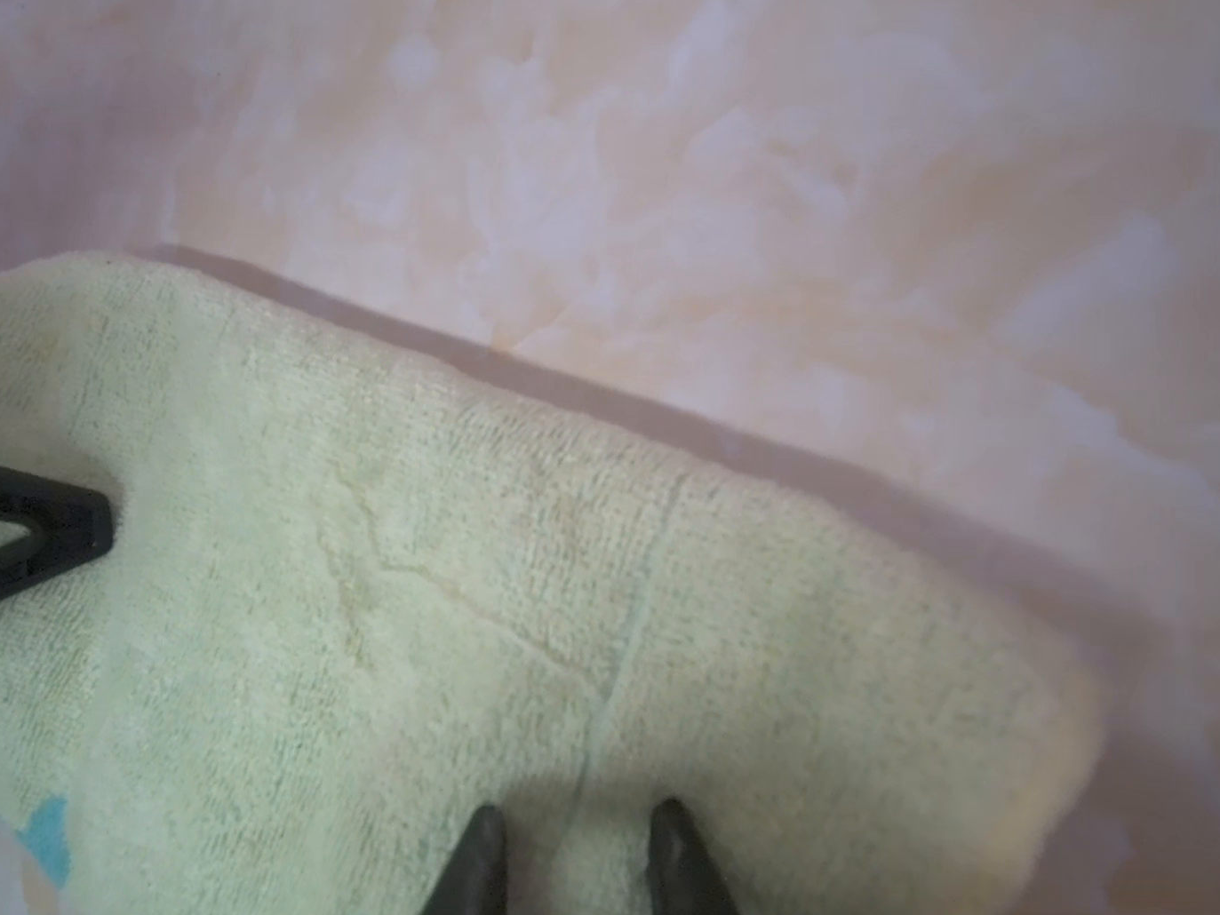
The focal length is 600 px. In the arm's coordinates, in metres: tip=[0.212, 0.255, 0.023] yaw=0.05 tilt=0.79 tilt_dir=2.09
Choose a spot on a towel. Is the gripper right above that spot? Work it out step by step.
Towel: pixel (427, 598)
Spot straight below the gripper: (567, 836)
Gap right in the image ≈ -0.026 m
Gap up in the image ≈ 0.035 m
Image right, in the arm's axes = (cos(yaw), sin(yaw)) = (cos(0.05), sin(0.05)) = (0.999, 0.050)
Image up, in the arm's axes = (-sin(yaw), cos(yaw)) = (-0.050, 0.999)
Move = gap right × image right + gap up × image up = -0.026 × (0.999, 0.050) + 0.035 × (-0.050, 0.999) = (-0.028, 0.034) m
Goal = tip + move = (0.212, 0.255) + (-0.028, 0.034) = (0.184, 0.289) m
Distance to move = √((-0.028)² + 0.034²) = 0.044 m
Lined up (within 0.02 m)? 0.044 ≥ 0.02, so no
